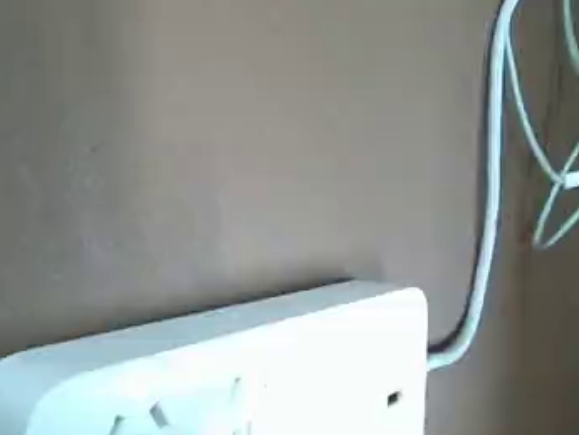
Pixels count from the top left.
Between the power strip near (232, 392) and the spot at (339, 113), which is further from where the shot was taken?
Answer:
The spot at (339, 113).
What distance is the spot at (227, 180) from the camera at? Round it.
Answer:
21 centimetres.
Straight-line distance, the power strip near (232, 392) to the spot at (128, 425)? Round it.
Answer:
4 centimetres.
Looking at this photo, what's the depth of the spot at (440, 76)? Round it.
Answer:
34 centimetres.
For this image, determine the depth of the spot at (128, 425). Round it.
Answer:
15 centimetres.
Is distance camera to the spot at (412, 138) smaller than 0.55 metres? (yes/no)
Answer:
Yes.
